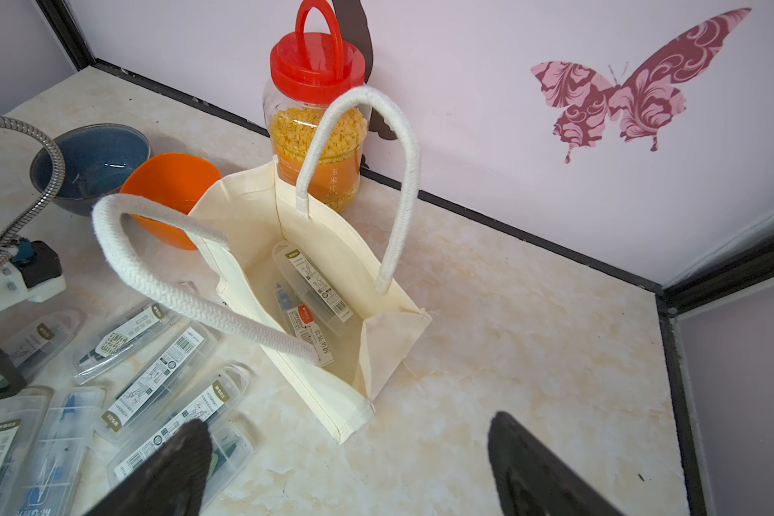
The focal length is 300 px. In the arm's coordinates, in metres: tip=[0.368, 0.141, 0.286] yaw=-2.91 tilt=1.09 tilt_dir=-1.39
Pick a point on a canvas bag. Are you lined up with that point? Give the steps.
Canvas bag: pixel (330, 235)
Going straight down, the gripper lands at: (323, 477)
Gap right in the image ≈ -0.008 m (measured in the arm's xy plane; from this camera angle, the point appears right of the landing spot)
Gap up in the image ≈ 0.202 m
Image right, in the arm's axes = (cos(yaw), sin(yaw)) = (cos(-2.91), sin(-2.91)) = (-0.973, -0.230)
Image up, in the arm's axes = (-sin(yaw), cos(yaw)) = (0.230, -0.973)
Move = gap right × image right + gap up × image up = -0.008 × (-0.973, -0.230) + 0.202 × (0.230, -0.973) = (0.054, -0.195) m
Target = tip + move = (0.368, 0.141) + (0.054, -0.195) = (0.422, -0.054) m
Distance to move = √(0.054² + (-0.195)²) = 0.202 m
Lined up (within 0.02 m)? 0.202 ≥ 0.02, so no
